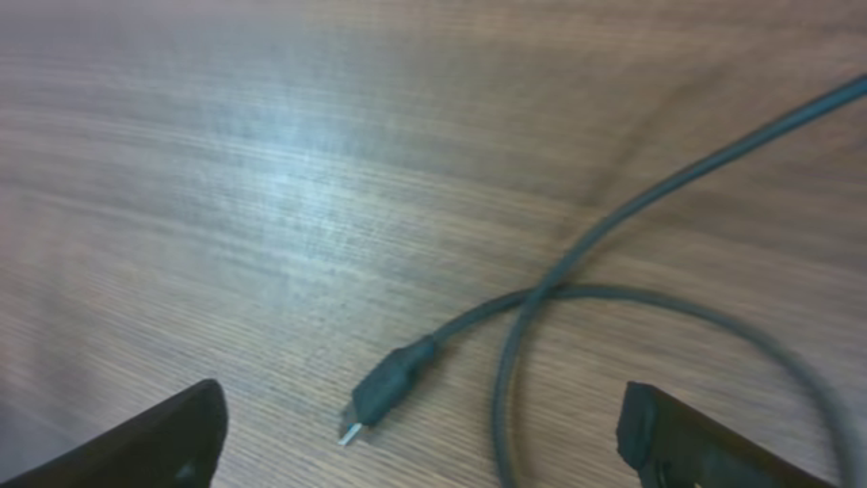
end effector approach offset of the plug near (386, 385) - 4.7 centimetres
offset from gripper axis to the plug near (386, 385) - left by 1.5 centimetres / down by 3.8 centimetres
